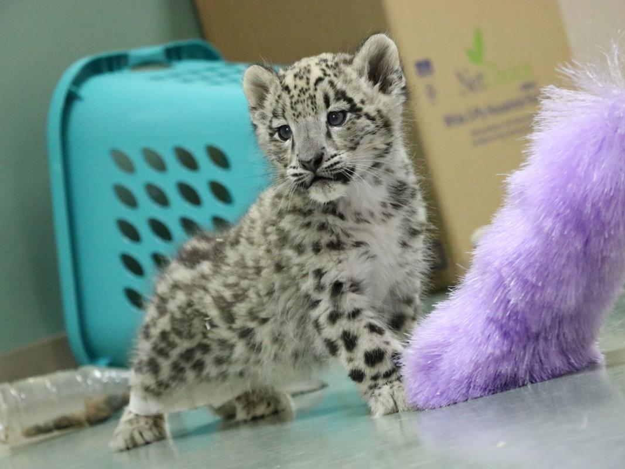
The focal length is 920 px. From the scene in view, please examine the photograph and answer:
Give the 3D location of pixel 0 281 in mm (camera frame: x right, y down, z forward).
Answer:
(-1639, 248, 4852)

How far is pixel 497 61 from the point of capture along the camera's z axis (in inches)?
196

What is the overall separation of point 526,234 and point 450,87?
3066mm

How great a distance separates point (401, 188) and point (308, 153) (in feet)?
1.23

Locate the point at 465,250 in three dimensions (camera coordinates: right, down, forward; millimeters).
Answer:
(818, 83, 4909)

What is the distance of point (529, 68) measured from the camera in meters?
4.98

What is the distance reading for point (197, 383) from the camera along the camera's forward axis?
2922 millimetres

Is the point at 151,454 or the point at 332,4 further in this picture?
the point at 332,4

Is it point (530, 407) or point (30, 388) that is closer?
point (530, 407)

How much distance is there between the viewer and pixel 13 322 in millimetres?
4874

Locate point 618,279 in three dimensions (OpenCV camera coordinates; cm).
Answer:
(67, 10, 201)

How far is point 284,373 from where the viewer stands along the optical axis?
111 inches

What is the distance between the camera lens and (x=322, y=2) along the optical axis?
5.25m

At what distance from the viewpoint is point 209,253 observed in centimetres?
302

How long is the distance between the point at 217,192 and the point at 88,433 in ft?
5.34

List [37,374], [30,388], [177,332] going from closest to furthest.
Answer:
[177,332] → [30,388] → [37,374]

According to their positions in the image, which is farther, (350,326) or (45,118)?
(45,118)

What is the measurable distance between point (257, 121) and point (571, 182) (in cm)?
113

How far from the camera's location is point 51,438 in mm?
3814

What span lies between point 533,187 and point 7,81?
3751 millimetres

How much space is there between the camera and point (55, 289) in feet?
16.5

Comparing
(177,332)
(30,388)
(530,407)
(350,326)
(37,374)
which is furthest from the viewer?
(37,374)

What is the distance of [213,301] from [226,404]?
510 mm
